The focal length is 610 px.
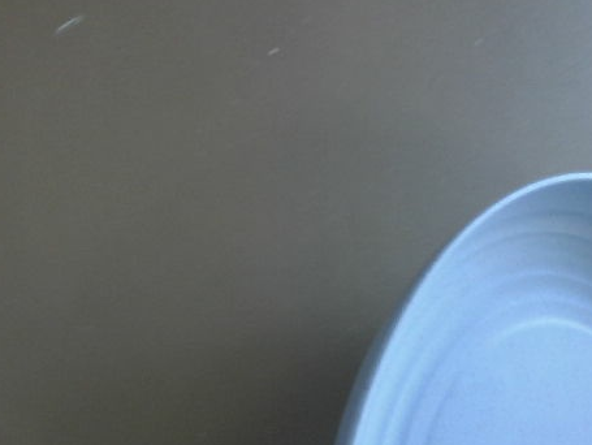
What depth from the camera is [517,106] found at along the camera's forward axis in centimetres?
26.2

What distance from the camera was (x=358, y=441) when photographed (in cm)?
16.7

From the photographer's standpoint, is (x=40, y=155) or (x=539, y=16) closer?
(x=40, y=155)

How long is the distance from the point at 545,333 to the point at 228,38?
154 millimetres

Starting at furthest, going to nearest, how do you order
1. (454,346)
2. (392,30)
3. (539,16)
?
(539,16) > (392,30) > (454,346)

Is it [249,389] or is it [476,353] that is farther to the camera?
[249,389]

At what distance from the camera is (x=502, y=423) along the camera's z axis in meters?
0.196

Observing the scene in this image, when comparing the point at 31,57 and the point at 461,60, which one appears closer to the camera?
the point at 31,57

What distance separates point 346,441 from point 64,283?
0.347ft

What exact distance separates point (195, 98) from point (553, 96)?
0.156 meters

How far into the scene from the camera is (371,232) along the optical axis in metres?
0.236

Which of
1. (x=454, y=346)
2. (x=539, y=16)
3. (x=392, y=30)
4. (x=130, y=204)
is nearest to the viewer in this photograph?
(x=454, y=346)

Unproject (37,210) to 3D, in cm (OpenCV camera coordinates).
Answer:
(-8.6, -0.4, 20.0)

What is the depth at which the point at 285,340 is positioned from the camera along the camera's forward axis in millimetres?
221

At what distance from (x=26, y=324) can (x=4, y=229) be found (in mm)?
32

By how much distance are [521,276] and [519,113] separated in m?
0.092

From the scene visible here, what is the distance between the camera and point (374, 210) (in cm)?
23.7

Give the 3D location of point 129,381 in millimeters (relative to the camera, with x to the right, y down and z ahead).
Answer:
(-57, 54, 203)

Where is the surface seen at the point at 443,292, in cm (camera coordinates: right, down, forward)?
(4.4, 2.1, 18.2)

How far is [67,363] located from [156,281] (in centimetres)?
4.0

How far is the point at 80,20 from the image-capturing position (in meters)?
0.211

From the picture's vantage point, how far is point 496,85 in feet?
0.852

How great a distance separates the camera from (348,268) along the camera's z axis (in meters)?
0.231
